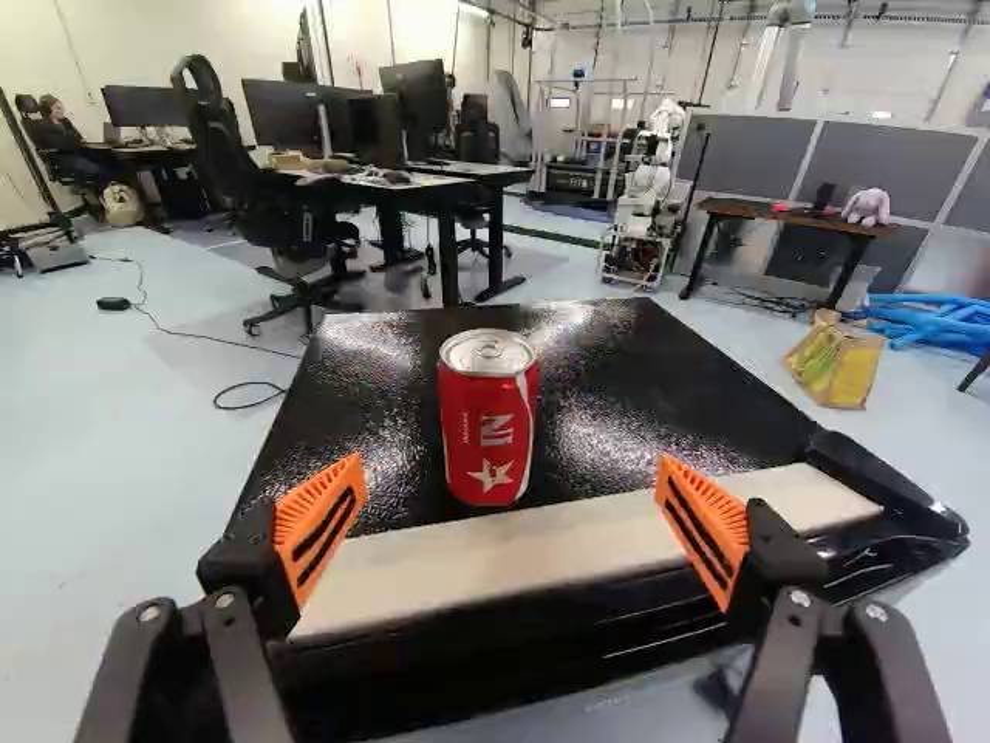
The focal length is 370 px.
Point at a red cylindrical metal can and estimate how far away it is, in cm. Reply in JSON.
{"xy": [488, 434], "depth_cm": 21.1}
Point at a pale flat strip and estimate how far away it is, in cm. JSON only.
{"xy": [463, 561], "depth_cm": 21.3}
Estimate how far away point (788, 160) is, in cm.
259.6
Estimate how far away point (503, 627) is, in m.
0.20
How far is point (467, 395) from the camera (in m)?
0.20
